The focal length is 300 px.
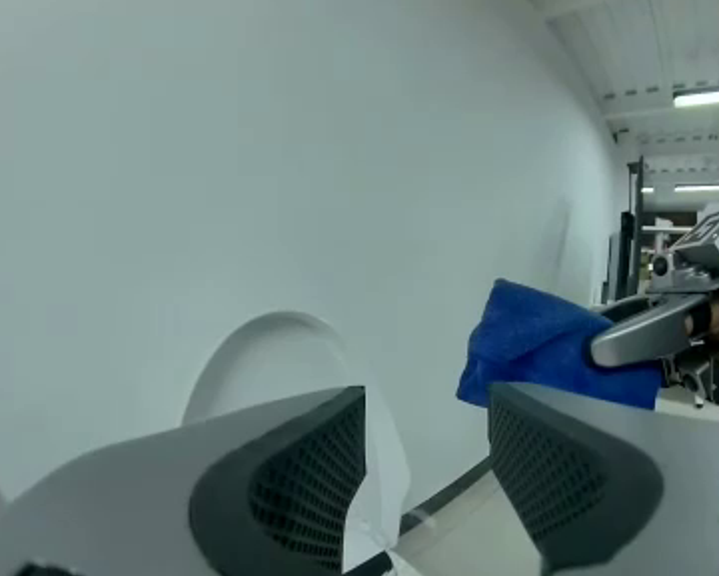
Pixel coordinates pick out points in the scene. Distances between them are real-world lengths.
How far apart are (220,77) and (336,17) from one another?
13.29 inches

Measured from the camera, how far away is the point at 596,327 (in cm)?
17.5

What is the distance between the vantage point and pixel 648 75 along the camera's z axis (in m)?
1.35

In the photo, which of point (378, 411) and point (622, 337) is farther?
point (378, 411)

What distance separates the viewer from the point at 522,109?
1.08 metres

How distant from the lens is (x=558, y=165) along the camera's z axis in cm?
134.1

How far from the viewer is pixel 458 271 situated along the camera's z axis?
0.92 metres

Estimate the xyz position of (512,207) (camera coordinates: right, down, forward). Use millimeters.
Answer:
(614, -322, 1082)

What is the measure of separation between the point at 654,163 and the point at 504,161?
4090mm

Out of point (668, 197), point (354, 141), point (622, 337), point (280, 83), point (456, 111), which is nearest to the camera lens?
point (622, 337)

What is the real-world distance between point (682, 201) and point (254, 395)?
5781mm

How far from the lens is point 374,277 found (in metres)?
0.73

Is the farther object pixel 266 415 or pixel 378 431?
pixel 378 431

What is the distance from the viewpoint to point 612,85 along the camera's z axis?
165.6 cm

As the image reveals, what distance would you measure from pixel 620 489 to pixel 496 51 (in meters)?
1.46

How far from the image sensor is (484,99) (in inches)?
35.99

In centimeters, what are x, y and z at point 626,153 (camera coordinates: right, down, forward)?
(308.5, -152.3, 241.4)

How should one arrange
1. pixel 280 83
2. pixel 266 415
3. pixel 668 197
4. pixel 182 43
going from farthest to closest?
pixel 668 197 → pixel 280 83 → pixel 182 43 → pixel 266 415

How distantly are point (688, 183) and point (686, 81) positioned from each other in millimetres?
2549

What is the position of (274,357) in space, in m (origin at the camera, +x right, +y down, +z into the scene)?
(-0.142, 0.115, 0.515)

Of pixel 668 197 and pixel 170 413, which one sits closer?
pixel 170 413

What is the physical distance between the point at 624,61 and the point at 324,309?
2.79 m

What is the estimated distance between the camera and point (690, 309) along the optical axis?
0.435 feet
